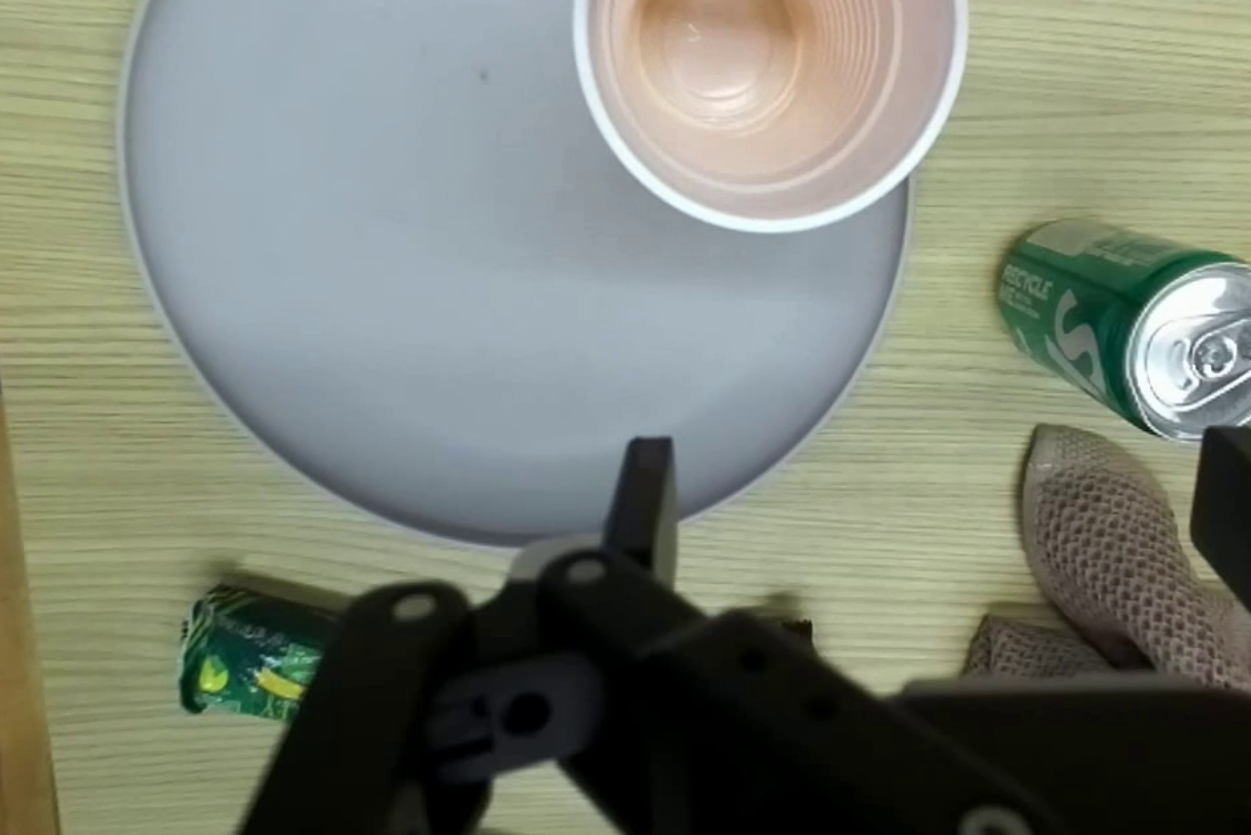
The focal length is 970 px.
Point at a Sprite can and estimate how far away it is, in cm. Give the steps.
Location: (1149, 316)
Endpoints: (1124, 417), (1168, 242)
Size in pixels = √((1168 − 1124)² + (417 − 242)²) = 180 px
Actual size ≈ 5.3 cm
Distance = focal length × actual size ÷ size in pixels = 970 × 5.3 ÷ 180 = 28.6 cm
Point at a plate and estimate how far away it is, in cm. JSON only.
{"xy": [454, 313], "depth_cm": 35.0}
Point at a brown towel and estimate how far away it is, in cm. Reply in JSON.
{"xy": [1108, 562], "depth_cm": 37.4}
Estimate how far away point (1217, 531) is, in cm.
15.4
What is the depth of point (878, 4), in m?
0.262
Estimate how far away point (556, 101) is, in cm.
33.4
